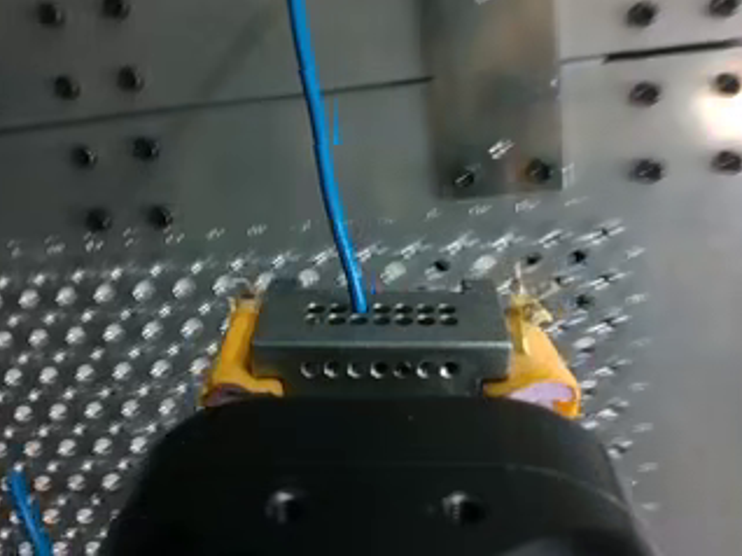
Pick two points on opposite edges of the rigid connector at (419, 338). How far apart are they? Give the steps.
Physical size ≈ 4.3 cm
Endpoints: (253, 338), (509, 338)
Size in the image = 509 − 253 = 256 px
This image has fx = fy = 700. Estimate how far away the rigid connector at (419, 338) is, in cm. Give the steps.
Distance = focal length × physical size / size in the image = 700 × 4.3 / 256 = 11.8 cm
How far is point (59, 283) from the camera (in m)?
0.340
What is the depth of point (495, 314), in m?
0.123
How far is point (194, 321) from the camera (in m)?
0.334
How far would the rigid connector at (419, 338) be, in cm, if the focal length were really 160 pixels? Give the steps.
Distance = focal length × physical size / size in the image = 160 × 4.3 / 256 = 2.7 cm
